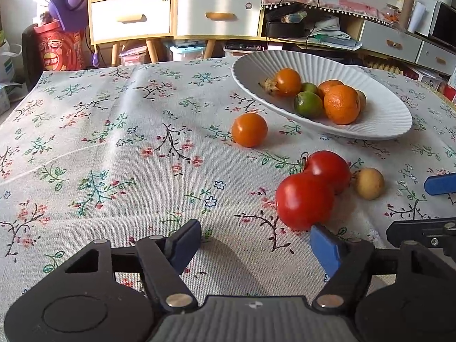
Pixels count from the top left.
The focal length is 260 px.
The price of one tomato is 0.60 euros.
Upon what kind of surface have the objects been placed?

The objects rest on a table covered with a pale cloth bearing a floral pattern.

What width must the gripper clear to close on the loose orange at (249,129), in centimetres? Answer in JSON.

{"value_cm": 3.1}

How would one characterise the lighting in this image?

Bright and fairly even.

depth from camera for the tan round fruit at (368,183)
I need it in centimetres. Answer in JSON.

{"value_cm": 18.3}

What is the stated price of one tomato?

The stated price of one tomato is 0.60 euros.

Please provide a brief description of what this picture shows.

A dark gripper is positioned near red tomatoes and other round produce on a covered table, with a white dish of fruit behind them.

